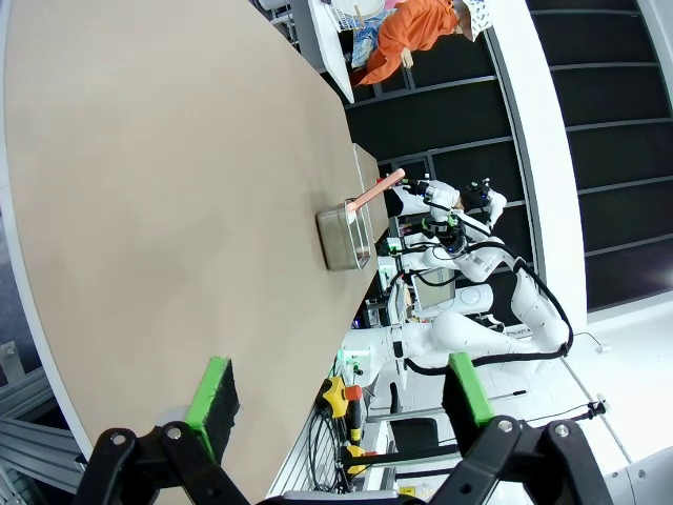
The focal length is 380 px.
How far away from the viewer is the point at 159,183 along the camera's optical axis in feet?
0.862

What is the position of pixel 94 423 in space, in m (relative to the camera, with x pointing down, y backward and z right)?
(0.088, -0.162, -0.129)

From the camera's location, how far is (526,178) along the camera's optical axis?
4.359 meters

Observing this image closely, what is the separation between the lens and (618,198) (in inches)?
147.51

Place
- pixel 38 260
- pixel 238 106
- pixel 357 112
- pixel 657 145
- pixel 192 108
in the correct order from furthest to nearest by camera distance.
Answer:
1. pixel 357 112
2. pixel 657 145
3. pixel 238 106
4. pixel 192 108
5. pixel 38 260

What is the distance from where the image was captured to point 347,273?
0.804 m

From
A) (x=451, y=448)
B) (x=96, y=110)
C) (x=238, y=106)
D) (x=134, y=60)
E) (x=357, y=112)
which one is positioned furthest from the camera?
(x=357, y=112)

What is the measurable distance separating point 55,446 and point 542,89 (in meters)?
5.189

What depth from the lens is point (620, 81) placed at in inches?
136.59

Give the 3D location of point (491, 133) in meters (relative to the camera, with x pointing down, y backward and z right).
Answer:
(-1.637, -4.537, 2.032)

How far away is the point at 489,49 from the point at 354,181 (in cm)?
444.6

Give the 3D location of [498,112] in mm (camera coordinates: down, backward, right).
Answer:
(-1915, -4445, 2131)

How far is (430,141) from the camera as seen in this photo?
4840mm

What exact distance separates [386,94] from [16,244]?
5.283 m

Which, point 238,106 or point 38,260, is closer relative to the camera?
point 38,260

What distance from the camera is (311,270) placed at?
57.7 centimetres

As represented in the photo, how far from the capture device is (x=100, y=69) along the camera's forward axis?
0.667ft

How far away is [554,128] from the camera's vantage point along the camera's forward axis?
3992mm

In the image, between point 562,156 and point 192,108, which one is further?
point 562,156

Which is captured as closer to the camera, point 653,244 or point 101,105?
point 101,105

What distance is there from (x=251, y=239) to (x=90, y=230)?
21.8 cm

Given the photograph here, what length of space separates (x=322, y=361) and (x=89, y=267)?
1.335 feet

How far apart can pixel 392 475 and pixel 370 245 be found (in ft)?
3.487
